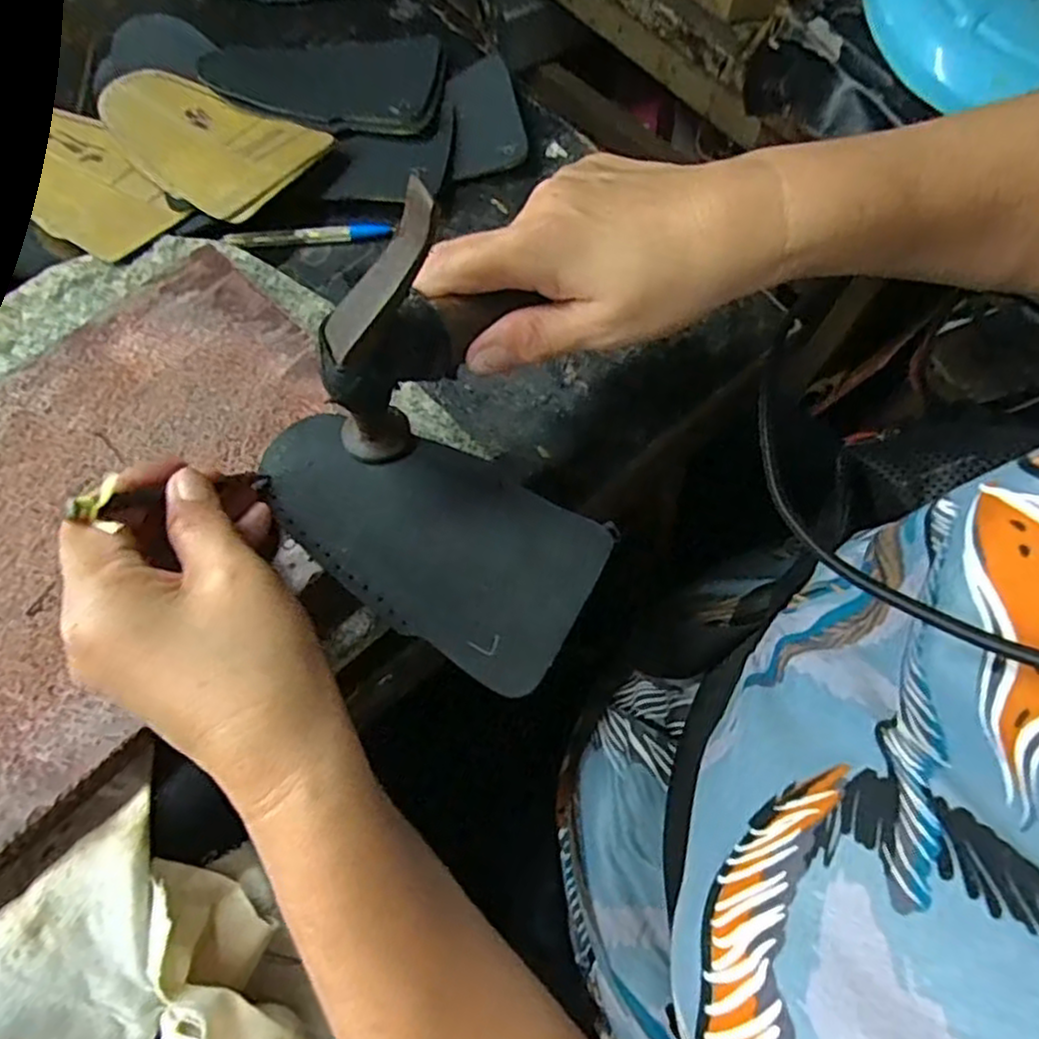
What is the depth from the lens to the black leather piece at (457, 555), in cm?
29.0
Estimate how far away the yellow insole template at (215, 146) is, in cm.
40.7
